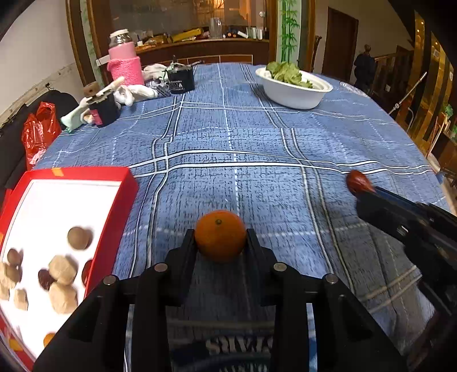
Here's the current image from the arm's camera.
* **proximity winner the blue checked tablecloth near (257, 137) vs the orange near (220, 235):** the orange
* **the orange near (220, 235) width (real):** 0.033 meters
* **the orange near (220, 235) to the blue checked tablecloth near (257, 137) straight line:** 0.146 meters
